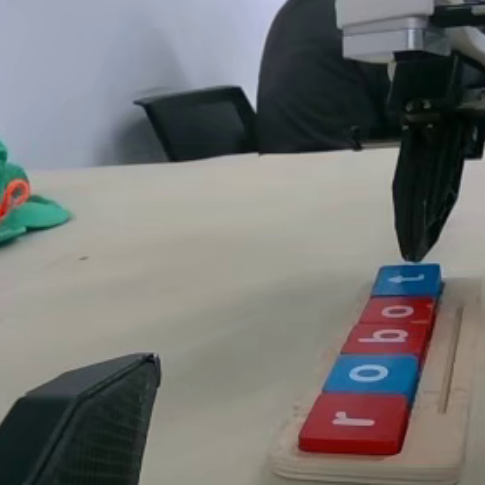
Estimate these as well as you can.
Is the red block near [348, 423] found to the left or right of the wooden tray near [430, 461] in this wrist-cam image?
left
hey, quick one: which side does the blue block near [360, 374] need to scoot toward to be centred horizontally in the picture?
left
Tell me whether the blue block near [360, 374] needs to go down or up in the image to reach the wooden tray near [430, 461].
down
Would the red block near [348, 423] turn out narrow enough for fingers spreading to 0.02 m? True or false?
False
